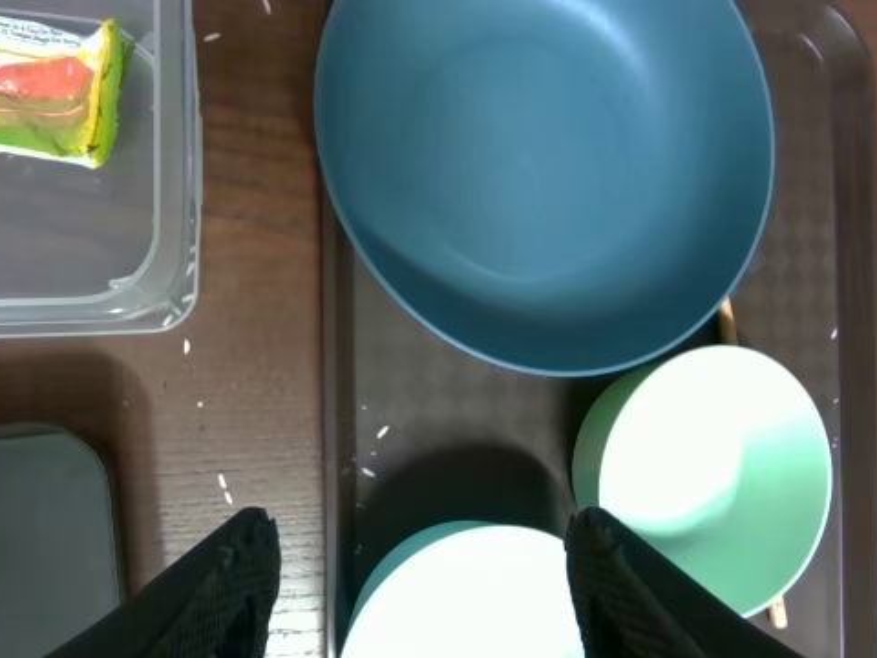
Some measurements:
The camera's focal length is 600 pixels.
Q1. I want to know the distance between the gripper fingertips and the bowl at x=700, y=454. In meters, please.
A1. 0.255 meters

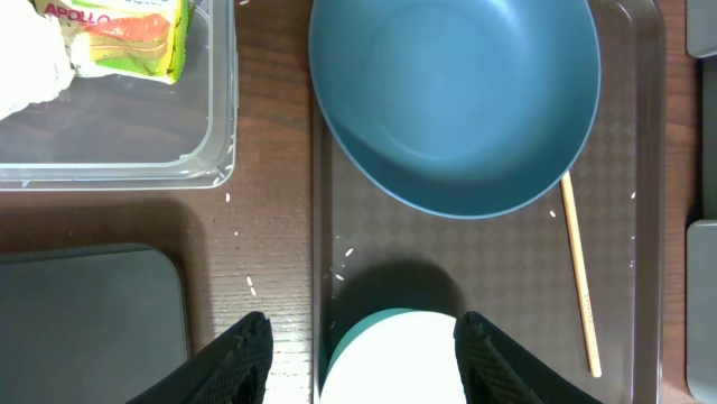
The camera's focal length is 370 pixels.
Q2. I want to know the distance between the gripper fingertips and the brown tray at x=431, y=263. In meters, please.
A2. 0.189 meters

